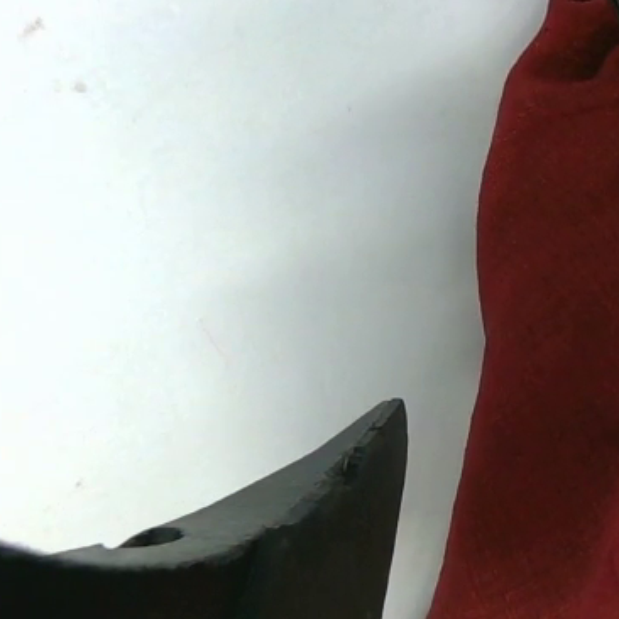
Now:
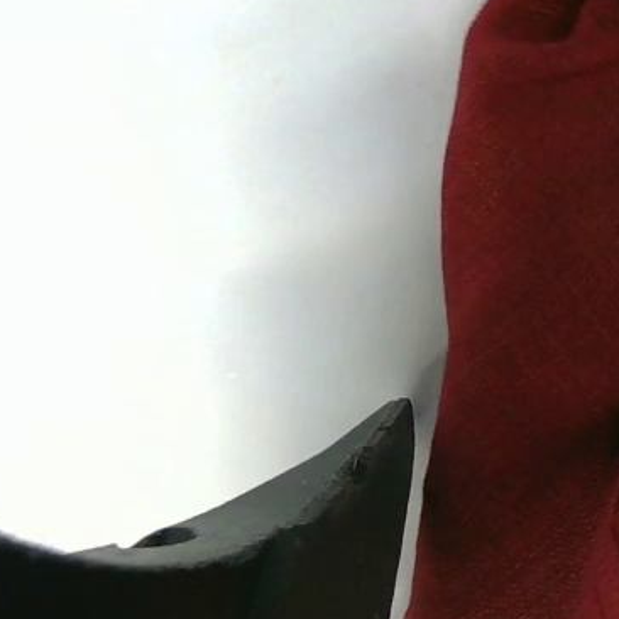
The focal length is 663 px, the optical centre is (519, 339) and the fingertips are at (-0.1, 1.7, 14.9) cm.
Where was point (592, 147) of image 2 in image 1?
[607, 167]
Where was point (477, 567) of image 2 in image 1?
[494, 539]
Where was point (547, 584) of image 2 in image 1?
[556, 558]
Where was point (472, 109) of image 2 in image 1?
[508, 135]
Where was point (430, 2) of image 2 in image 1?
[456, 35]
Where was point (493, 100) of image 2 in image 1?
[526, 129]
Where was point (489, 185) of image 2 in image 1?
[517, 197]
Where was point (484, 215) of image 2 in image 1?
[512, 222]
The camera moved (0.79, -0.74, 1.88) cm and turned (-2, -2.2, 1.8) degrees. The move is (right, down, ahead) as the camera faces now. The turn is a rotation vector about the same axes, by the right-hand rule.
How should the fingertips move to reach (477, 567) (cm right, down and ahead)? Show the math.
Same point in image 1: (494, 539)
Lens distortion: small
With the camera's turn undone = (494, 539) rotated by (2, 2.2, -1.8) degrees = (525, 514)
Parallax in y = 514 - 567 = -53 px
Pixels from centre = 514 - 339 = 175 px
Depth = (focal length · move down - pixels from centre · move ahead) / parallax = (663 · (-0.74) - 175 · 1.88) / (-53) = (-490.62 - 329) / (-53) = -819.62 / (-53) = 15.5 cm
Right of the camera = (x - centre x) · depth / focal length = (477 - 519) · 15.5 / 663 = -1.0 cm
Down from the camera = (y - centre y) · depth / focal length = (567 - 339) · 15.5 / 663 = 5.3 cm
Offset = (right, down, depth) - fingertips = (-1.0, 5.3, 15.5) - (-0.1, 1.7, 14.9) = (-0.9, 3.6, 0.6) cm
Would closing now pinch that exact spot? no
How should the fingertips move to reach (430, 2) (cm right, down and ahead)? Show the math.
Same point in image 1: (456, 35)
Lens distortion: small
With the camera's turn undone = (456, 35) rotated by (2, 2.2, -1.8) degrees = (471, 9)
Parallax in x = 471 - 430 = 41 px
Pixels from centre = 471 - 519 = -48 px
Depth = (focal length · move right - pixels from centre · move ahead) / parallax = (663 · 0.79 - (-48) · 1.88) / 41 = (523.77 - (-90.24)) / 41 = 614.01 / 41 = 15.0 cm
Right of the camera = (x - centre x) · depth / focal length = (430 - 519) · 15.0 / 663 = -2.0 cm
Down from the camera = (y - centre y) · depth / focal length = (2 - 339) · 15.0 / 663 = -7.6 cm
Offset = (right, down, depth) - fingertips = (-2.0, -7.6, 15.0) - (-0.1, 1.7, 14.9) = (-1.9, -9.3, 0.1) cm
Would closing now pinch that exact spot? no
